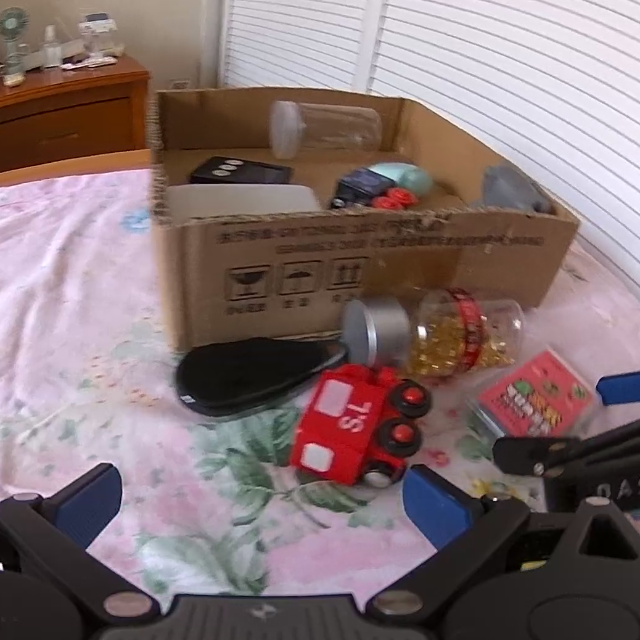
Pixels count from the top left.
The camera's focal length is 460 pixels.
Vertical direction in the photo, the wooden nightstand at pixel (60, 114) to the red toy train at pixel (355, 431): down.
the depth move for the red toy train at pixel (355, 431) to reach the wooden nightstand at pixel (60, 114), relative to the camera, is farther
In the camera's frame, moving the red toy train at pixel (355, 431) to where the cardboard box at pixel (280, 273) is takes 2.8 centimetres to the left, 6.7 centimetres up and 2.9 centimetres forward.
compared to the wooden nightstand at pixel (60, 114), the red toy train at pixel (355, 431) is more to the right in this shot.
